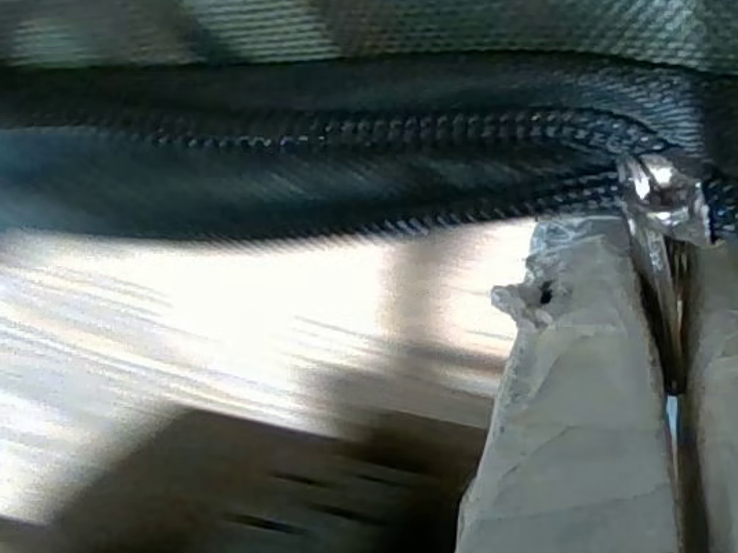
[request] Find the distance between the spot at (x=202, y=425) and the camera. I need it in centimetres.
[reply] 46 centimetres.
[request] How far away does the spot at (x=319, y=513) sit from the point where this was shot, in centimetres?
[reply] 36 centimetres.
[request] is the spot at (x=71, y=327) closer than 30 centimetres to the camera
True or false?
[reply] False.
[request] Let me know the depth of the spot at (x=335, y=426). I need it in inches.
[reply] 16 inches.
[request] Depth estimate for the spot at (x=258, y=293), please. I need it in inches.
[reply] 15 inches.
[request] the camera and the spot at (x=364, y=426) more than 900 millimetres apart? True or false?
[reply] False.
